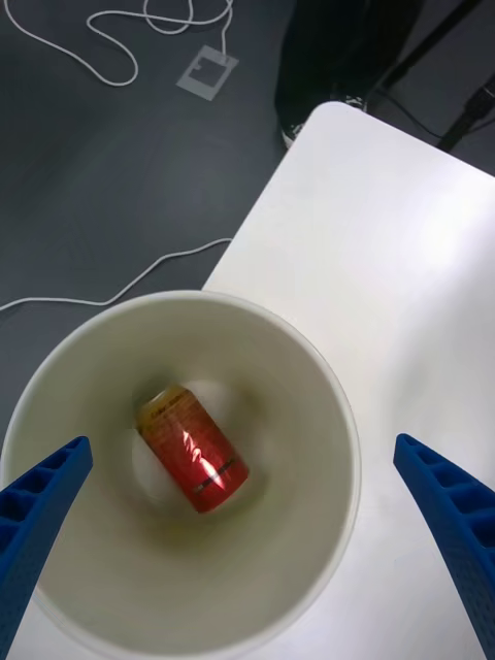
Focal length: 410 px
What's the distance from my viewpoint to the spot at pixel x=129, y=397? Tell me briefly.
Around 37.6 cm.

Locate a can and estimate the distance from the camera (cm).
x=192, y=450, 37.5 cm

